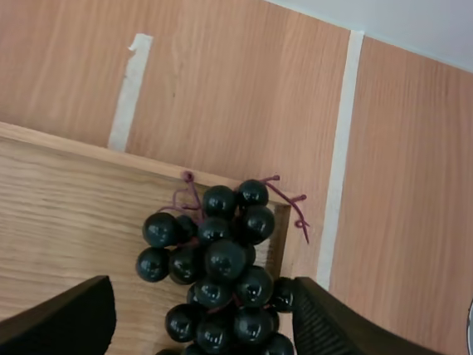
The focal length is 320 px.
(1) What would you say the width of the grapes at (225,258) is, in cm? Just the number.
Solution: 2.1
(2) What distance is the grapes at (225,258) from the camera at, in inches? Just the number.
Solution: 6.3
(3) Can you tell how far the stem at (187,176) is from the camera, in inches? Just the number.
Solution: 8.0
